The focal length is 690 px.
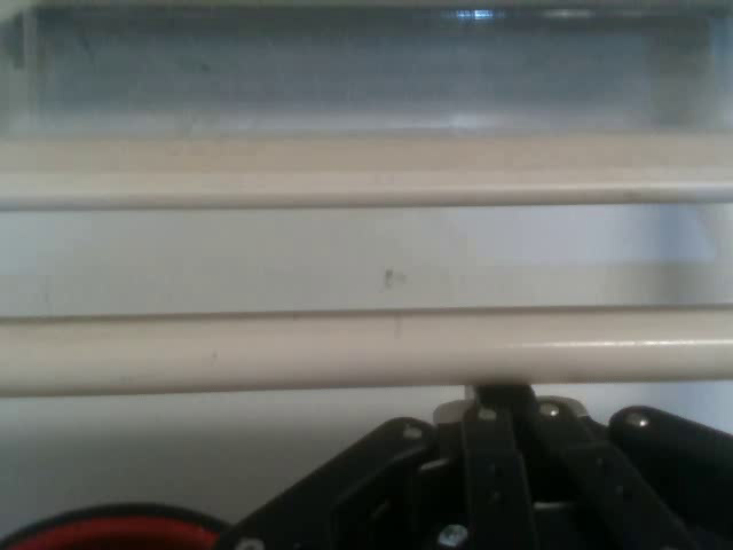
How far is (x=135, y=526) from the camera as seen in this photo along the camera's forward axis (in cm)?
22.7

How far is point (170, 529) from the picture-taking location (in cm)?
22.7
